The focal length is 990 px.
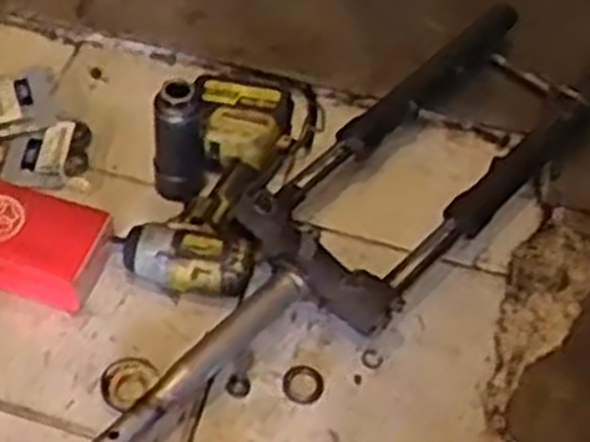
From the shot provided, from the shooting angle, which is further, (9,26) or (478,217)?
(9,26)

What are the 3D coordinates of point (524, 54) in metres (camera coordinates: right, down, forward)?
(0.329, -0.240, 1.429)

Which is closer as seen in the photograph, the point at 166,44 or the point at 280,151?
the point at 280,151

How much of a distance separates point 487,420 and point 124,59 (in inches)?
23.40

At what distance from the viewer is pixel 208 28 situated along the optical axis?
1229 mm

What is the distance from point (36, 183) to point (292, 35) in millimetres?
370

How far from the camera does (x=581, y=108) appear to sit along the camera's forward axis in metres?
1.05

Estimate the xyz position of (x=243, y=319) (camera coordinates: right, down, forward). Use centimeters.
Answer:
(-4.7, 9.0, 91.8)

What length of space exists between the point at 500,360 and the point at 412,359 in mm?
84

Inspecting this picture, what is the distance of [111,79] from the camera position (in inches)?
46.29

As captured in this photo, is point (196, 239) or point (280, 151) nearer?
point (196, 239)

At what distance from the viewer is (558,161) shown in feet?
3.52

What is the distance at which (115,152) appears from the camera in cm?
113.0

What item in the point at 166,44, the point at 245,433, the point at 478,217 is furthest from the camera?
the point at 166,44

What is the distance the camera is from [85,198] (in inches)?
42.34

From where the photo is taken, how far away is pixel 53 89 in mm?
1158

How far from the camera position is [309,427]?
92.6cm

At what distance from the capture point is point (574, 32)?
141.7cm

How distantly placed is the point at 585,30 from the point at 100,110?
71.2 cm

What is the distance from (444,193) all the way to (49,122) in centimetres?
45.3

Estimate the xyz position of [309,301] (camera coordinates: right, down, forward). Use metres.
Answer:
(0.014, 0.078, 0.972)

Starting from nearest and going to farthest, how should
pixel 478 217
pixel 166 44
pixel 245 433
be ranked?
pixel 245 433, pixel 478 217, pixel 166 44

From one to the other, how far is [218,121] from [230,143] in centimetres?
2.7
